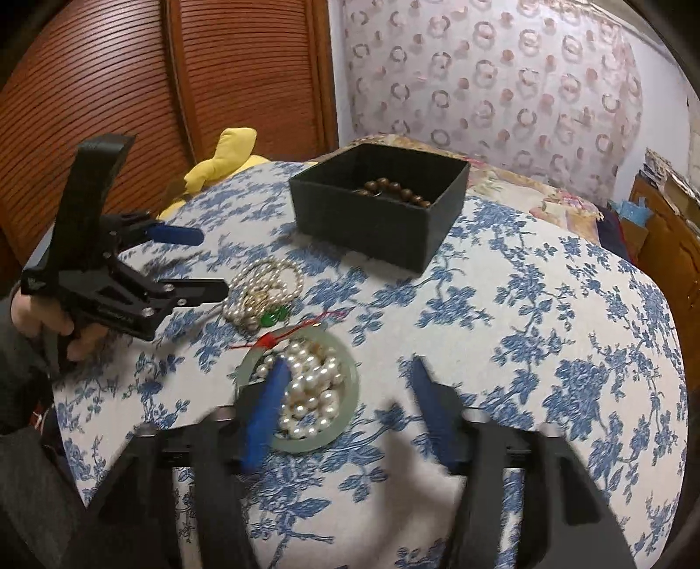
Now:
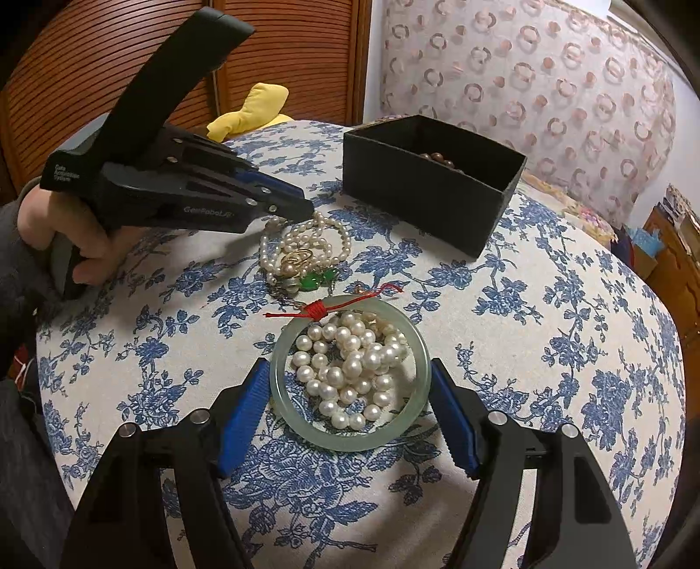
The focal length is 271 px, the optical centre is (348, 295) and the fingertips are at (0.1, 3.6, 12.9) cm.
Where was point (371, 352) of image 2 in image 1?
[309, 374]
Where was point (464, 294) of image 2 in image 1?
[408, 310]
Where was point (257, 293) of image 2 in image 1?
[228, 333]
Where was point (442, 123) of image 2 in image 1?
[388, 146]
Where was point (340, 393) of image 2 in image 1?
[292, 409]
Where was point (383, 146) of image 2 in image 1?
[321, 187]
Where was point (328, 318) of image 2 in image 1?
[281, 348]
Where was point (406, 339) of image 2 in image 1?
[341, 359]
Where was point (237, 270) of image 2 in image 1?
[211, 315]
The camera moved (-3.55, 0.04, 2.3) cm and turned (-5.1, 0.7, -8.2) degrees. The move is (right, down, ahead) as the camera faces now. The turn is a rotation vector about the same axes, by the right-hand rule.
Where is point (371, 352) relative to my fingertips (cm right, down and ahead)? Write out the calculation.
In image 1: (309, 374)
Lens distortion: small
With the camera's turn undone = (309, 374) rotated by (5.1, -0.7, 8.2) degrees = (297, 342)
Parallax in x = 297 - 371 = -74 px
Pixels from centre = 297 - 348 = -51 px
Depth = (focal length × move right - pixels from centre × move ahead) / parallax = (271 × (-3.55) - (-51) × 2.3) / (-74) = (-962.05 - (-117.3)) / (-74) = -844.75 / (-74) = 11.4 cm
Right of the camera = (x - centre x) × depth / focal length = (371 - 348) × 11.4 / 271 = 1.0 cm
Down from the camera = (y - centre y) × depth / focal length = (352 - 295) × 11.4 / 271 = 2.4 cm
From the fingertips = (right, down, depth) - fingertips = (1.0, 2.4, 11.4) - (0.1, 3.6, 12.9) = (0.9, -1.2, -1.5) cm
Would closing now pinch that exact spot? maybe
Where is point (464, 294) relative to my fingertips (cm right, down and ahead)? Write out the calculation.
In image 1: (408, 310)
Lens distortion: too large to triangulate
Depth by eye ≈ 15.8 cm
Right of the camera ≈ 7.3 cm
Down from the camera ≈ -0.1 cm
From the fingertips = (right, down, depth) - fingertips = (7.3, -0.1, 15.8) - (0.1, 3.6, 12.9) = (7.2, -3.7, 2.9) cm
Would closing now pinch that exact spot? no
